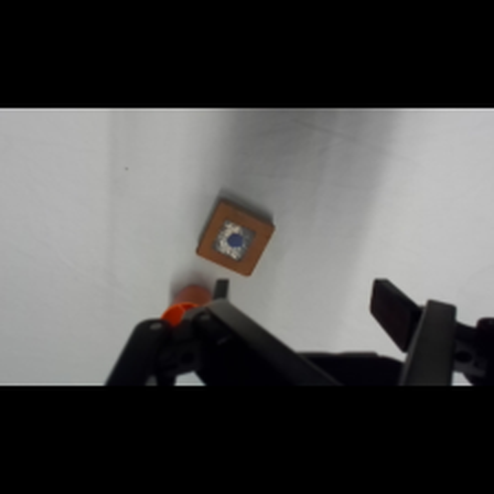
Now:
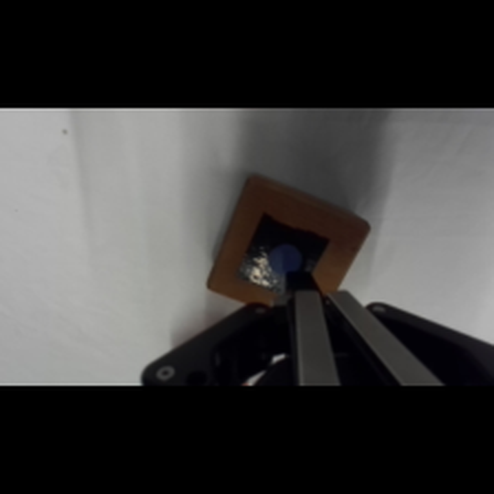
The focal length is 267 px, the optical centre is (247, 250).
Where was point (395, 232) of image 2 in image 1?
[293, 232]
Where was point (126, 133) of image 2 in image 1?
[160, 172]
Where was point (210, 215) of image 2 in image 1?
[199, 216]
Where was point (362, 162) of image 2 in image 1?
[276, 196]
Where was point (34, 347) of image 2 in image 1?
[85, 287]
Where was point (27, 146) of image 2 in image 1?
[105, 173]
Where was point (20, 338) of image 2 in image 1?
[77, 281]
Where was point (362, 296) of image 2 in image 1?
[277, 265]
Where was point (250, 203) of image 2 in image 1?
[220, 213]
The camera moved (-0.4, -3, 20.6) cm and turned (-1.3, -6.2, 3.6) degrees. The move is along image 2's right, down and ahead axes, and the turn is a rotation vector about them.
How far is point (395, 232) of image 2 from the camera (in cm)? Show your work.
In image 1: (293, 232)
Lens distortion: small
Corrected for the turn = (293, 232) rotated by (1.3, 6.2, -3.6) degrees = (322, 222)
Parallax in x = 322 − 395 = -73 px
Pixels from centre = 322 − 247 = 75 px
Depth = (focal length × move right − pixels from centre × move ahead) ÷ parallax = (267 × (-0.4) − 75 × 20.6) ÷ (-73) = (-106.8 − 1545) ÷ (-73) = -1651.8 ÷ (-73) = 22.6 cm
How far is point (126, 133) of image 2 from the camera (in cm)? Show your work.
In image 1: (160, 172)
Lens distortion: small
Corrected for the turn = (160, 172) rotated by (1.3, 6.2, -3.6) degrees = (186, 172)
Parallax in x = 186 − 126 = 60 px
Pixels from centre = 186 − 247 = -61 px
Depth = (focal length × move right − pixels from centre × move ahead) ÷ parallax = (267 × (-0.4) − (-61) × 20.6) ÷ 60 = (-106.8 − (-1256.6)) ÷ 60 = 1149.8 ÷ 60 = 19.2 cm
